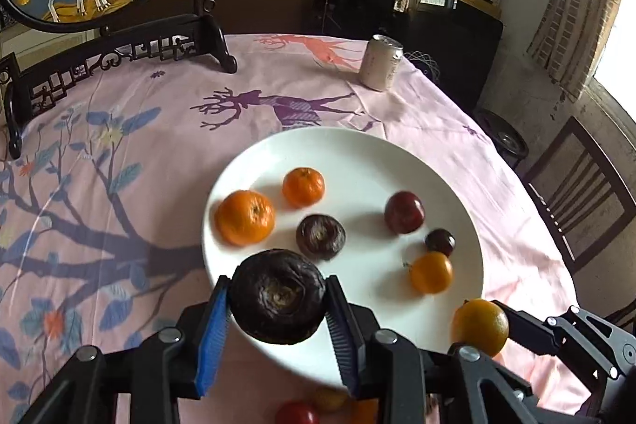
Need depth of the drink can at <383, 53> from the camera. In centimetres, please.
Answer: 39.2
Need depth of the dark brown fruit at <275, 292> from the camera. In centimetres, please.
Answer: 10.9
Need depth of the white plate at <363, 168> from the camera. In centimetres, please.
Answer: 29.9
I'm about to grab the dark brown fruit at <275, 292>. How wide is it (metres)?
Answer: 0.038
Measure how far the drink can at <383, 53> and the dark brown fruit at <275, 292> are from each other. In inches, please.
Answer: 17.2
